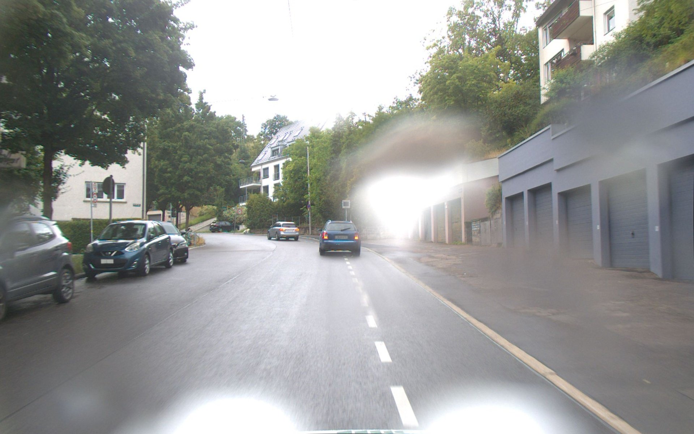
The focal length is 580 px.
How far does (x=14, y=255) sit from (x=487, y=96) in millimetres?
37216

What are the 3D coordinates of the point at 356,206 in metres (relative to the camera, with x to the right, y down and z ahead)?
(0.32, -0.53, 48.83)

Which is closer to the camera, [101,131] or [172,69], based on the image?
[172,69]

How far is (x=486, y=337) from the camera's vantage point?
761 cm

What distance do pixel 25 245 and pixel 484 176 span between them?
85.9ft

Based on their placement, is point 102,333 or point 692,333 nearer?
point 692,333

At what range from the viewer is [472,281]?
1372 cm

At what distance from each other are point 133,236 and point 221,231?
61416mm

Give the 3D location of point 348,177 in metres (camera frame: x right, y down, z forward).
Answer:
(-0.36, -2.92, 50.33)

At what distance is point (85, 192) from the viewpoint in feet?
139

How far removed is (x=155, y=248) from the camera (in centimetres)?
1726

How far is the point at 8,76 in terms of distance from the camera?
13226 millimetres

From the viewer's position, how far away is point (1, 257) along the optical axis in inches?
367

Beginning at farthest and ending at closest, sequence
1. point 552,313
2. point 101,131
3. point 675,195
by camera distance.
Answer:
point 101,131, point 675,195, point 552,313

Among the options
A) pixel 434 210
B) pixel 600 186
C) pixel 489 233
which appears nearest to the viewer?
pixel 600 186

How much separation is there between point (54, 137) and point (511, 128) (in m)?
30.3

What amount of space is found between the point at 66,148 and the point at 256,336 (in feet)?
42.0

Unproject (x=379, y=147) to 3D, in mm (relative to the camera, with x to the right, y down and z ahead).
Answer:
(3104, -7370, 67888)

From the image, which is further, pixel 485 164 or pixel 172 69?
pixel 485 164

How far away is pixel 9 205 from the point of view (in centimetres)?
2151

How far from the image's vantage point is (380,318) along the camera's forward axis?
29.1ft

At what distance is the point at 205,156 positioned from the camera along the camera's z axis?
43712 mm

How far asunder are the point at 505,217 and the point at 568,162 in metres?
7.28
